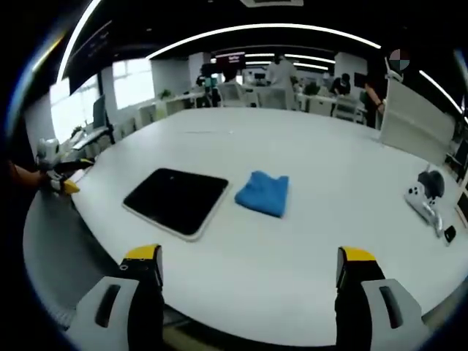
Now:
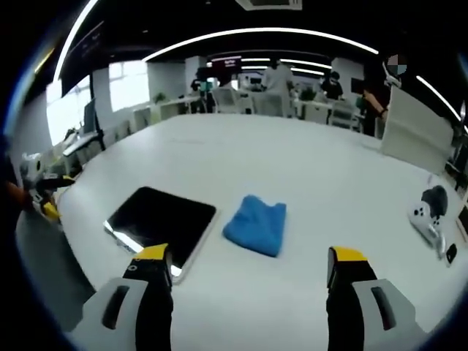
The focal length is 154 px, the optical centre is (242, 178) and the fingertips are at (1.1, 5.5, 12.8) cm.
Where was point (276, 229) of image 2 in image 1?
[280, 196]
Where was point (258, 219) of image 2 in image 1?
[264, 188]
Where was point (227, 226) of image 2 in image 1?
[238, 194]
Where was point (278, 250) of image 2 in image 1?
[282, 212]
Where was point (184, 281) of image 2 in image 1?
[201, 239]
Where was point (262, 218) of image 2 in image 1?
[268, 187]
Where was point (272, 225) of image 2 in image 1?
[276, 193]
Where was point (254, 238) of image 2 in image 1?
[261, 203]
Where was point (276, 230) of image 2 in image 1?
[280, 197]
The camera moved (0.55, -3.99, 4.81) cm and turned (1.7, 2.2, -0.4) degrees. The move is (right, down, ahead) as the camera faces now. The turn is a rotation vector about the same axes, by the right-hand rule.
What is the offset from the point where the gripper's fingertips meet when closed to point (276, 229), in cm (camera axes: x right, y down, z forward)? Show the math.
In image 1: (280, 196)
Lens distortion: too large to triangulate
Depth: about 22.7 cm
Right of the camera: about 5.4 cm
Down from the camera: about 7.9 cm
From the fingertips = (right, down, depth) - fingertips = (5.4, 7.9, 22.7) - (1.1, 5.5, 12.8) = (4.3, 2.4, 9.9) cm
Between the fingers? no
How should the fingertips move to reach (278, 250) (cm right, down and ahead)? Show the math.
In image 1: (282, 212)
Lens distortion: too large to triangulate
Depth: about 20.1 cm
Right of the camera: about 5.2 cm
Down from the camera: about 10.3 cm
From the fingertips = (right, down, depth) - fingertips = (5.2, 10.3, 20.1) - (1.1, 5.5, 12.8) = (4.1, 4.8, 7.3) cm
Between the fingers? no
